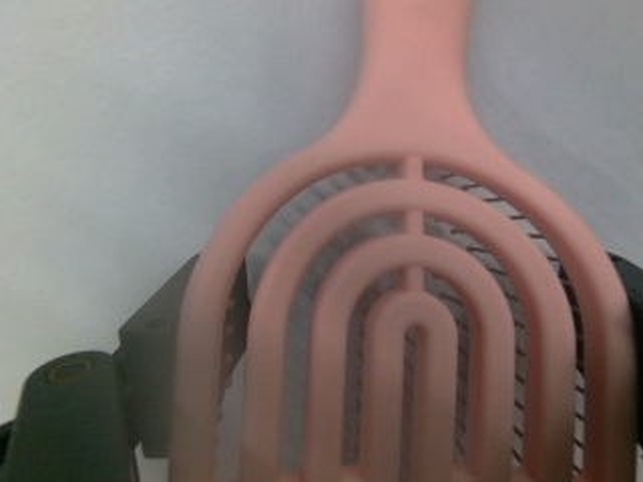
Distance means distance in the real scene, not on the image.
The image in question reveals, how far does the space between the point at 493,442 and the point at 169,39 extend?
105 millimetres

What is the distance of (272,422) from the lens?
65 millimetres

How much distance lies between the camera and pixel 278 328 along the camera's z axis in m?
0.068

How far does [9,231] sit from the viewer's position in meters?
0.111

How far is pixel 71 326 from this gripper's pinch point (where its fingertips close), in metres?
0.082

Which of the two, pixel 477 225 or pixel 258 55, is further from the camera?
pixel 258 55

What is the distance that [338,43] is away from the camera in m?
0.100

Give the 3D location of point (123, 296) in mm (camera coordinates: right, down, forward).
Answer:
(-48, 14, 111)

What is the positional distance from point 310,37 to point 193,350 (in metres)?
0.073

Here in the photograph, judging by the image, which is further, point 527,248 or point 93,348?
point 93,348

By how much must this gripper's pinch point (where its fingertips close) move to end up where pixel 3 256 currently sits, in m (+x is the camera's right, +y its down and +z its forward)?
(-0.096, -0.003, 0.001)

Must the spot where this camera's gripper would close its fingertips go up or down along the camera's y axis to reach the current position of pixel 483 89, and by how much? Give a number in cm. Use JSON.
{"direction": "up", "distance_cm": 4.2}

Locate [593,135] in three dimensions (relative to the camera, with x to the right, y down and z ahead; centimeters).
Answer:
(6.5, -2.5, 9.8)

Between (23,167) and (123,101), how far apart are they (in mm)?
29

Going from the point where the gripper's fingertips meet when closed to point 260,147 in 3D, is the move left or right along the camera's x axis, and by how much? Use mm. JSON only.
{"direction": "left", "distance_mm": 33}

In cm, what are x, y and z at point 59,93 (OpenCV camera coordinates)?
(-6.0, -3.4, 10.6)

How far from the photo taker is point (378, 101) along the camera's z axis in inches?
2.84

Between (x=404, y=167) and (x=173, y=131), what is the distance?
61mm

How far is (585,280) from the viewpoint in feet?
0.220

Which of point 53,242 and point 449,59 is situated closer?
point 449,59

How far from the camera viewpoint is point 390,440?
0.207 feet

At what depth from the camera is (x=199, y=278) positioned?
70 millimetres

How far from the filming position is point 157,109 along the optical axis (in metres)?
0.105

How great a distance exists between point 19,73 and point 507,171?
0.361ft

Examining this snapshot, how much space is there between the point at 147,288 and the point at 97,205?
23mm
